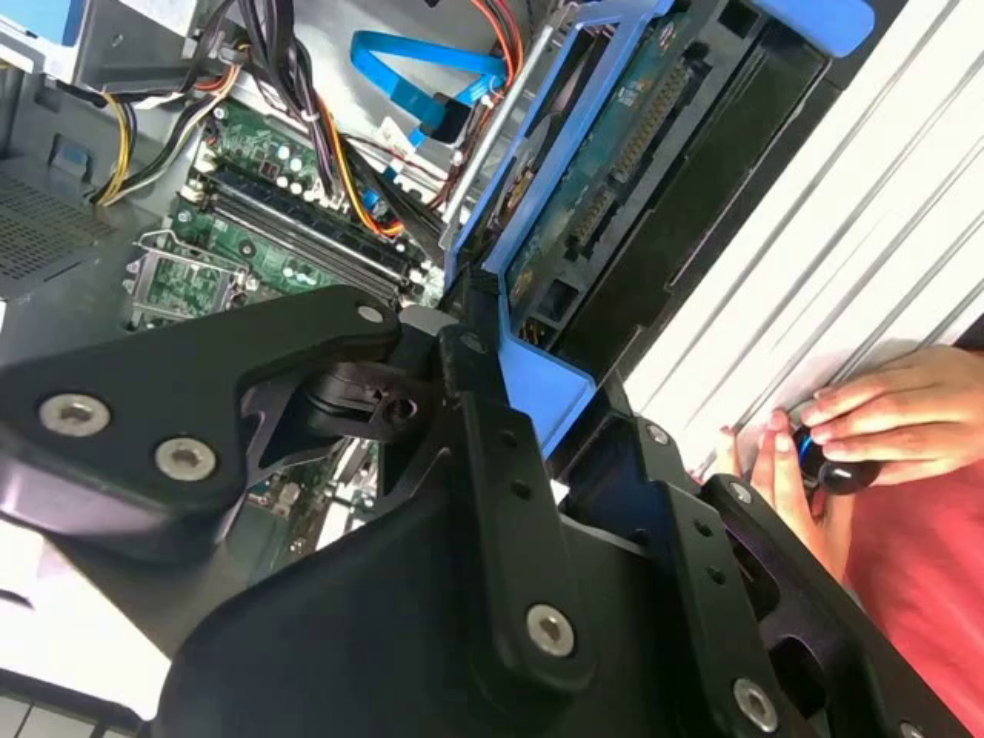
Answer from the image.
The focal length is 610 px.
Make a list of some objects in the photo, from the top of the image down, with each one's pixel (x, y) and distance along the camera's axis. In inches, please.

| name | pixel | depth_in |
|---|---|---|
| green motherboard | [254, 220] | 15.5 |
| green motherboard | [299, 509] | 18.5 |

